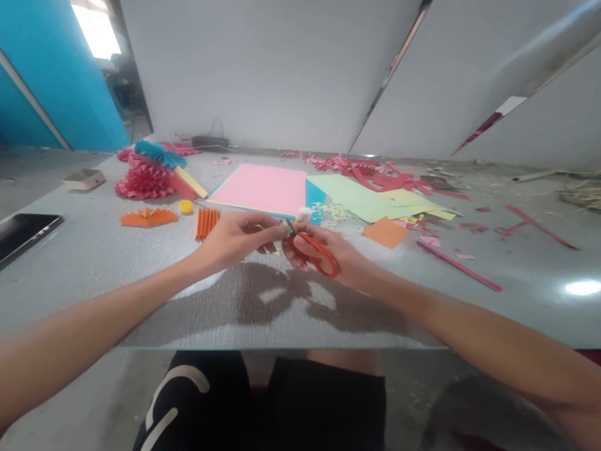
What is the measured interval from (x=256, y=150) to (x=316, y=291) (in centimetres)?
77.2

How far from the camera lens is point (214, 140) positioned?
2.285 feet

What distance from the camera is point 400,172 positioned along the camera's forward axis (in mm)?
864

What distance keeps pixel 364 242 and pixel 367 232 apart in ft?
0.124

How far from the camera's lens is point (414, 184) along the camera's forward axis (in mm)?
765

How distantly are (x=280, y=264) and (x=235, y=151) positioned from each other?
68.3cm

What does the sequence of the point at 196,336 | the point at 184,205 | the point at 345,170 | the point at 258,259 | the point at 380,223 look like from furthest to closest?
1. the point at 345,170
2. the point at 380,223
3. the point at 184,205
4. the point at 258,259
5. the point at 196,336

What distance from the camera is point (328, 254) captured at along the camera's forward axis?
229mm

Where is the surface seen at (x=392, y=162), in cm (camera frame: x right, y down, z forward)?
(37.4, -35.2, 95.0)

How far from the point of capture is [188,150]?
66.7 centimetres

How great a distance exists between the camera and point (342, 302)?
29.9 centimetres

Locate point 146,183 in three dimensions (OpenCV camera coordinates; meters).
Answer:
(-0.342, -0.127, 0.385)

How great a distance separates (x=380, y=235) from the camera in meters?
0.461

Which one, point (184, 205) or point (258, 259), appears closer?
point (258, 259)

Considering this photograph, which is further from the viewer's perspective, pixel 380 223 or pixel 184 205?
pixel 380 223

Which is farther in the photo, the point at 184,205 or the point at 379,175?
the point at 379,175

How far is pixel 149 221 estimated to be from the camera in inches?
12.83

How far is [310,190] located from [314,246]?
1.280 ft

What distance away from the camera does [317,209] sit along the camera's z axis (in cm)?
49.0

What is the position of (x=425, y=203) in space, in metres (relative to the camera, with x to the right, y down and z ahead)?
(0.317, -0.078, 0.611)

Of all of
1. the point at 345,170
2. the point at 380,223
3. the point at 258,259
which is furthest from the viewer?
the point at 345,170

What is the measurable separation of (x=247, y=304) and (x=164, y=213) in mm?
281

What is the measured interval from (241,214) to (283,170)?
19.54 inches
